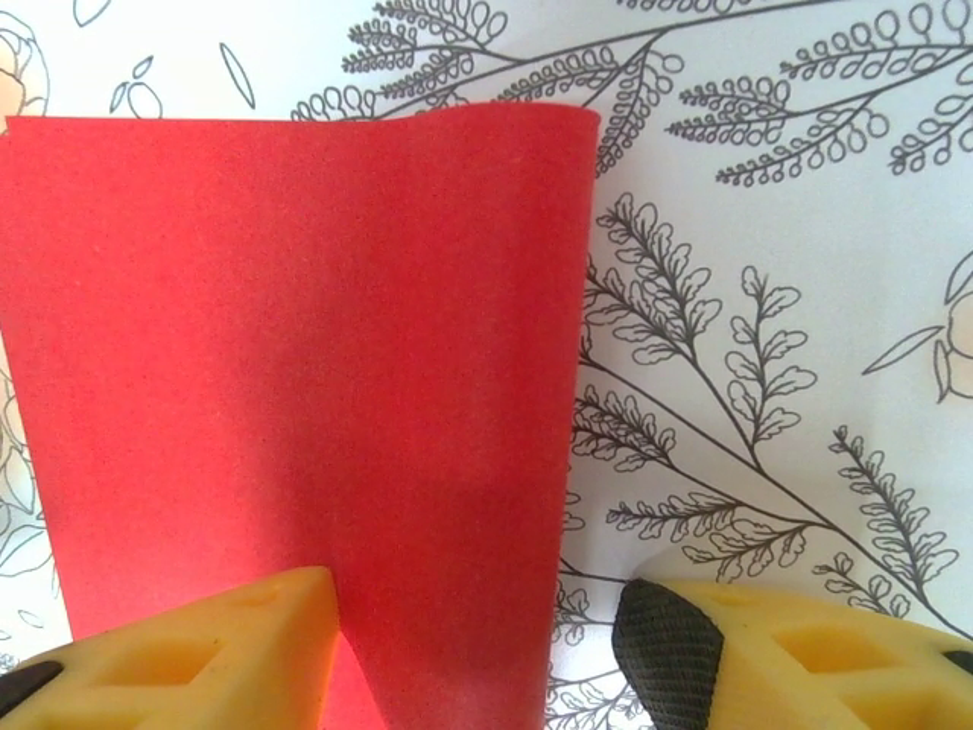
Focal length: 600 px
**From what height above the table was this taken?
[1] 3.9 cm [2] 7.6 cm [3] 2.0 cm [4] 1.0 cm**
2

